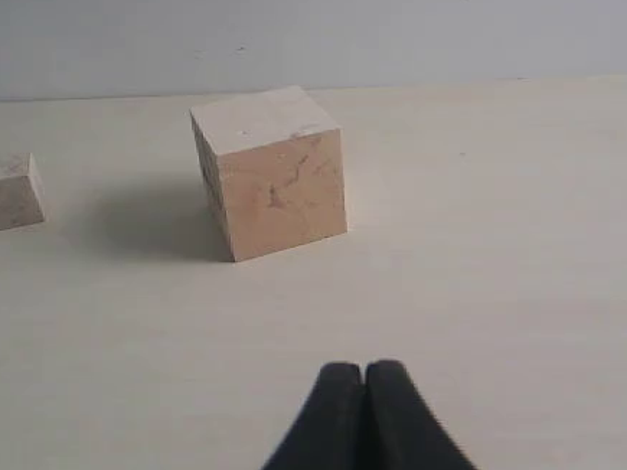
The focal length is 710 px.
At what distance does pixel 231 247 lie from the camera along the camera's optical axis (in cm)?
46.7

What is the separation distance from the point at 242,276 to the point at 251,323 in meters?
0.048

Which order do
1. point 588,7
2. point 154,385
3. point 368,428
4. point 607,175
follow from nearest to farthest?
point 368,428 < point 154,385 < point 607,175 < point 588,7

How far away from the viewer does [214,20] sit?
2.204ft

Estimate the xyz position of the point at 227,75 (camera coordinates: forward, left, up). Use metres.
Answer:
(0.702, 0.085, 0.157)

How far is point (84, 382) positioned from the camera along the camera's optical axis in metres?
0.395

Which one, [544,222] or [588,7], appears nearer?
[544,222]

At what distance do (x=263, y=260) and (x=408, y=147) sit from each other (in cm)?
18.2

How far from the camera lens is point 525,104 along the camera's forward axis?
0.633 m

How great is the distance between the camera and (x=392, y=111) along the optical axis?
643mm

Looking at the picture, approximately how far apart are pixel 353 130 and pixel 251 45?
14.5 centimetres

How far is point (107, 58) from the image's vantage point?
70.1 cm

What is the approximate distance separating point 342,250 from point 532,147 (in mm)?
202

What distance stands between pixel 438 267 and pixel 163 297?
0.571 ft

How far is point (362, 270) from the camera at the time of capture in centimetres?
45.5

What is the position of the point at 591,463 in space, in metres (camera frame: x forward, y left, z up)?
(0.324, -0.128, -0.105)

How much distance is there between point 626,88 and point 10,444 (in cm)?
57.4

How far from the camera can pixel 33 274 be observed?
48.3cm

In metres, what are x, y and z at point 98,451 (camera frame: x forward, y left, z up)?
(0.356, 0.104, -0.105)

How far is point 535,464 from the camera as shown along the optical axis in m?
0.326

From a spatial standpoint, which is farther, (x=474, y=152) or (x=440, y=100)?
(x=440, y=100)

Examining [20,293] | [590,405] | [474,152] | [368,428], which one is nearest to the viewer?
[368,428]

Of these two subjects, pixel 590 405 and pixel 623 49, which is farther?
pixel 623 49
